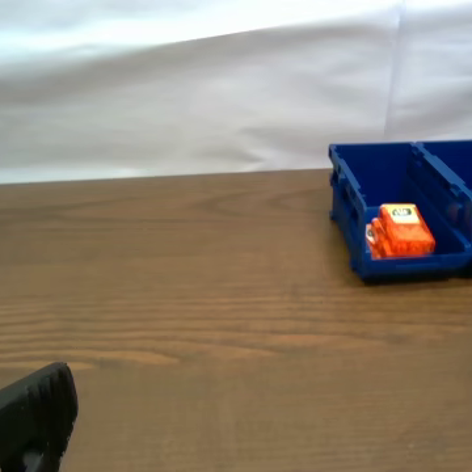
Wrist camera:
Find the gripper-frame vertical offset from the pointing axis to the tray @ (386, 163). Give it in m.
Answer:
Down: 0.065 m
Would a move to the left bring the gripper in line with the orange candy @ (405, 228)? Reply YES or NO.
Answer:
NO
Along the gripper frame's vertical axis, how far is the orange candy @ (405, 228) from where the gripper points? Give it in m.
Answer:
Down: 0.092 m
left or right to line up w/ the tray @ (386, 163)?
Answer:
Right
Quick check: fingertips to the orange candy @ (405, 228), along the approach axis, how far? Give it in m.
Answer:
0.286 m
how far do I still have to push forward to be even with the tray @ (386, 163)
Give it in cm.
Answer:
39.9 cm
